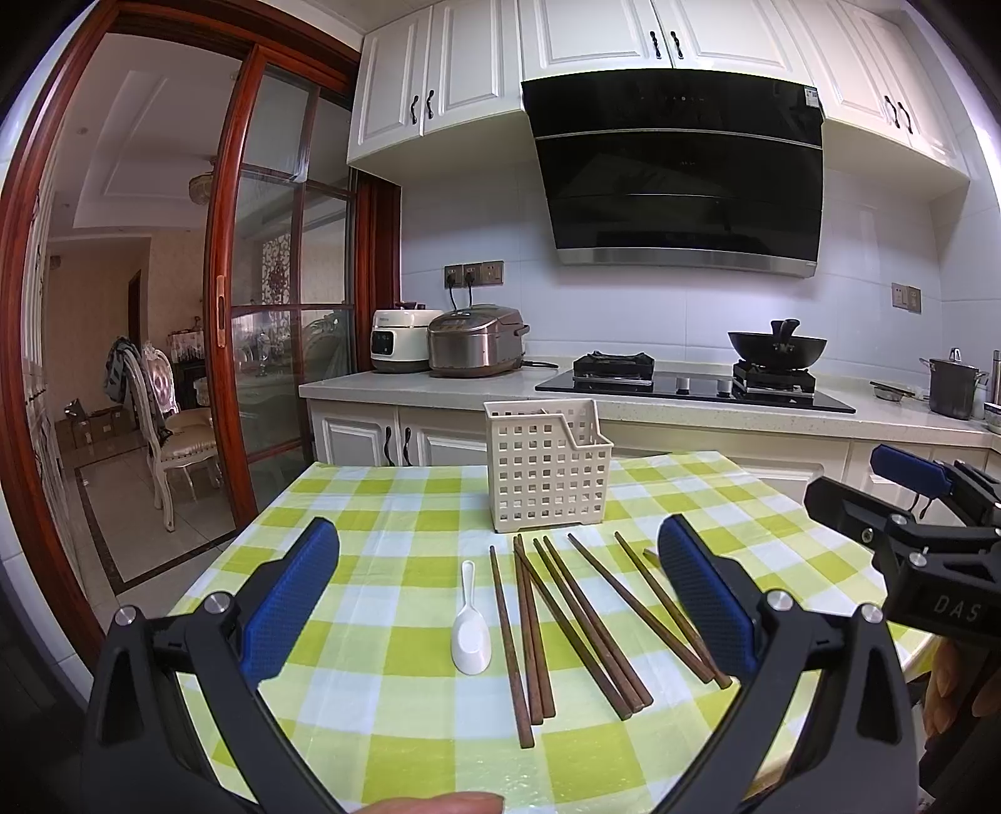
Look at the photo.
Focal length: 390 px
Q: Please state how far the black wok @ [776, 351] has to travel left/right, up/down and forward/back, in directions relative to the camera, to get to the white basket @ [547, 450].
A: left 0.623 meters, then down 0.191 meters, then back 0.326 meters
Q: Fingers open to 0.2 meters. Is the white basket @ [547, 450] narrow enough for them? (Y/N)
A: Y
